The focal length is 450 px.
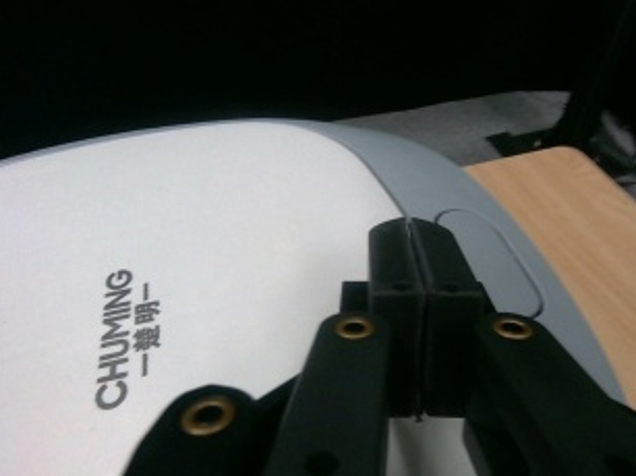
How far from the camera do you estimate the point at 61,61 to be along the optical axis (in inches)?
41.97

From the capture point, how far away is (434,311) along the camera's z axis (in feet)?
0.25

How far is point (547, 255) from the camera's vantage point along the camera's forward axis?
439mm

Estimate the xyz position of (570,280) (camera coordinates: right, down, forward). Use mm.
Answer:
(247, 42, 416)

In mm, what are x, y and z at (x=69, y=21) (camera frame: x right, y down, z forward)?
(-529, -464, 1014)

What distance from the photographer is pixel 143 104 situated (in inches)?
46.62

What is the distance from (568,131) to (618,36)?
1.046 ft

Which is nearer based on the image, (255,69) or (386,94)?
(255,69)

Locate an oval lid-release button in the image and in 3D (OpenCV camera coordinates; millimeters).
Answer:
(487, 261), at (47, 7, 121)

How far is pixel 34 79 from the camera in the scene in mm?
1084

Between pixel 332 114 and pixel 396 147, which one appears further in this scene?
pixel 332 114

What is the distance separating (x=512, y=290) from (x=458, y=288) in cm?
4.7

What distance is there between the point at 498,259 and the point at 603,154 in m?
1.59

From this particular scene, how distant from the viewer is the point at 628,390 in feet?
1.11

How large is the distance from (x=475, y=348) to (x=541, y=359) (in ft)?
0.04

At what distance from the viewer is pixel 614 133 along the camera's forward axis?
1.43 m

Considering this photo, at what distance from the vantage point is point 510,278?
11.8 centimetres

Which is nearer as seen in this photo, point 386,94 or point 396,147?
point 396,147
